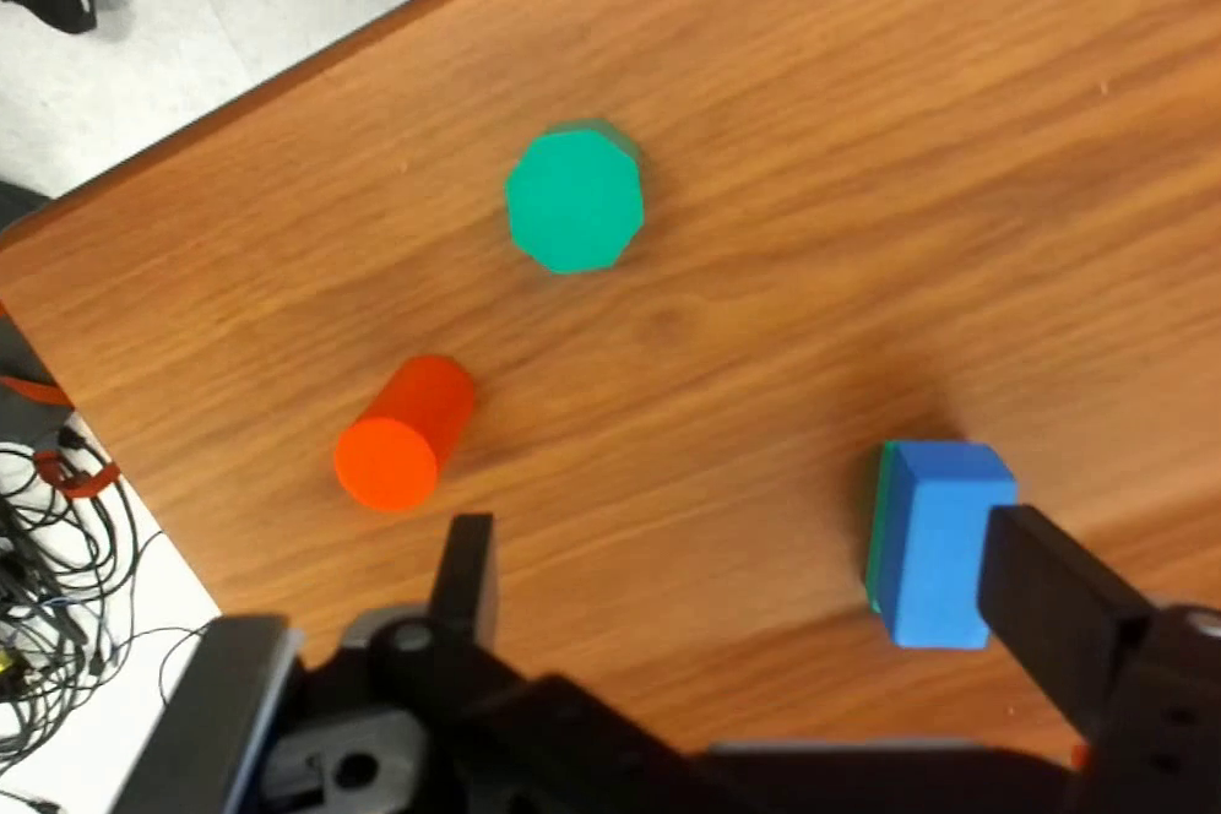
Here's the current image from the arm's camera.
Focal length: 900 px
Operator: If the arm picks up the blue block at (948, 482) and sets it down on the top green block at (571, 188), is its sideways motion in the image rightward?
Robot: no
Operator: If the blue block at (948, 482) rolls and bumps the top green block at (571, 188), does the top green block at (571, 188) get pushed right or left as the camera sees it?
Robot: left
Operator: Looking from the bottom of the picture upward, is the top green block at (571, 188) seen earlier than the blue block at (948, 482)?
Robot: no
